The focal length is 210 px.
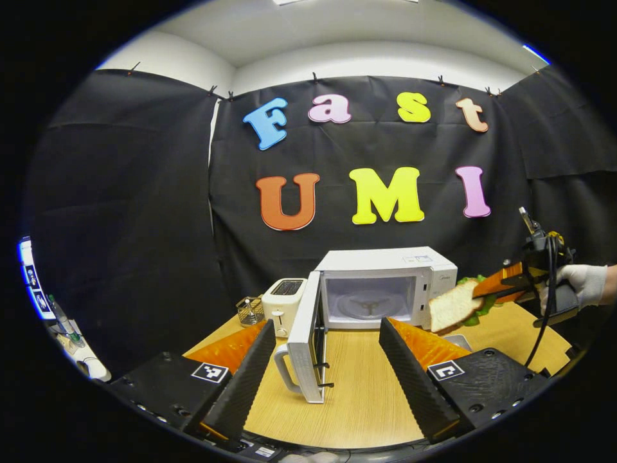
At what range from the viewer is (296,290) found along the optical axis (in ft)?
1.911

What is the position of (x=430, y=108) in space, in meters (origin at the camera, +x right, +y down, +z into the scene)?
(0.621, -0.758, 0.761)

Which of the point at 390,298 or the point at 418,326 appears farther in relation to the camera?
the point at 390,298

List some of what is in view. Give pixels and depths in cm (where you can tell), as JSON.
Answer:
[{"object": "white microwave oven", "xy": [385, 286], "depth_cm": 62.0}, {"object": "white toaster", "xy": [283, 302], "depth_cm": 52.0}, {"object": "sandwich", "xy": [452, 307]}, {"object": "wooden desk", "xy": [359, 399]}]

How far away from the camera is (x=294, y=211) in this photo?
3.013 feet

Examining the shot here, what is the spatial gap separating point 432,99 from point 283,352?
4.387 feet

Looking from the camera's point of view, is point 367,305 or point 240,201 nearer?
point 367,305

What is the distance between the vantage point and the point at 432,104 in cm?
75.0

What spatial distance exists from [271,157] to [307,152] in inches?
6.87

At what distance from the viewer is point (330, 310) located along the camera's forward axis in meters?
0.588

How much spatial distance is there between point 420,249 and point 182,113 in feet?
4.122

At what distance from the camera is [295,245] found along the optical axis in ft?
3.021

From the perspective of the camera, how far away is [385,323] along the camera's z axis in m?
0.126

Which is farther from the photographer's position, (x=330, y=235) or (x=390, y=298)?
(x=330, y=235)

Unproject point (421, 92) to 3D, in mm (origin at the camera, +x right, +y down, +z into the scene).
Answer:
(593, -892, 757)

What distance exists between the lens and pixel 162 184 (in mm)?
689

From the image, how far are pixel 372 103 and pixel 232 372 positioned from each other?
1.174m

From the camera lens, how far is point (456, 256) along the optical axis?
76.8 cm
